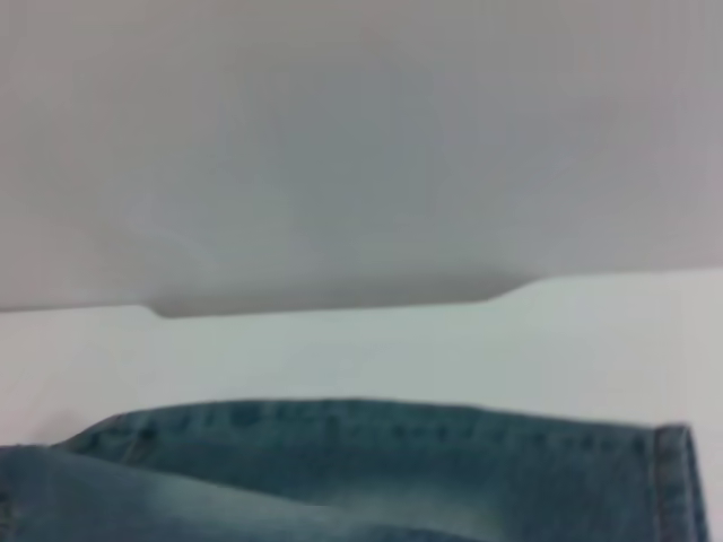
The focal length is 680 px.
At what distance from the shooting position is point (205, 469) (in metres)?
0.477

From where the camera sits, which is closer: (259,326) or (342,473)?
(342,473)

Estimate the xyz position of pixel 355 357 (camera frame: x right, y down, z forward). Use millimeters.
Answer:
(-11, 66, 530)

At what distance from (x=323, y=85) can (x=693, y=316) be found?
0.297 metres

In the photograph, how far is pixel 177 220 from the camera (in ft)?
1.979

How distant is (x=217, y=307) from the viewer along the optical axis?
66.5cm

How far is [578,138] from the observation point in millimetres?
454

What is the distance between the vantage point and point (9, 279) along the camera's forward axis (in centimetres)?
71.9

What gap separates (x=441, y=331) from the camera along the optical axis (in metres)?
0.524

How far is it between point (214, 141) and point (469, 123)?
0.202 m

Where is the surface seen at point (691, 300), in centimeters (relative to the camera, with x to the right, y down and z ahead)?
(22.2, 2.0, 47.5)

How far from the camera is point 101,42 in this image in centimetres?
50.6

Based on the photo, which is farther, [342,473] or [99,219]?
[99,219]

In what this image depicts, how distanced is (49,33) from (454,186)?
32.1cm

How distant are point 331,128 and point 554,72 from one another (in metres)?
0.160

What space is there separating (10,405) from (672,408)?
539 mm

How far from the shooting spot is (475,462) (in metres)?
0.419

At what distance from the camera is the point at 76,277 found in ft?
2.254

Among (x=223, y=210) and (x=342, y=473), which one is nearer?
(x=342, y=473)

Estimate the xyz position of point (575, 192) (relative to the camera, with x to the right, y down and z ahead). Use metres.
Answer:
(0.144, -0.056, 0.479)

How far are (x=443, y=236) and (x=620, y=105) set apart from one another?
16.2 cm
